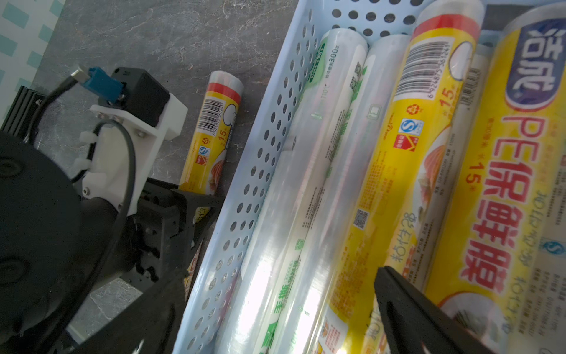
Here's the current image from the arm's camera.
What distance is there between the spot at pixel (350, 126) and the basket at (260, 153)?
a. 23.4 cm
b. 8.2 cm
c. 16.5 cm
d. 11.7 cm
b. 8.2 cm

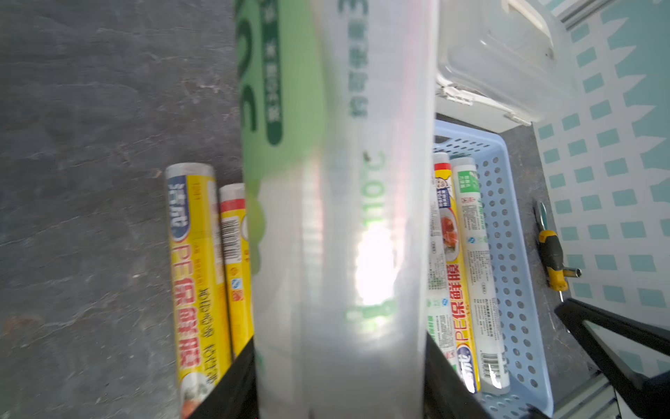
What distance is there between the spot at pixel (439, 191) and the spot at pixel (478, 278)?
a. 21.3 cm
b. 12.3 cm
b. 12.3 cm

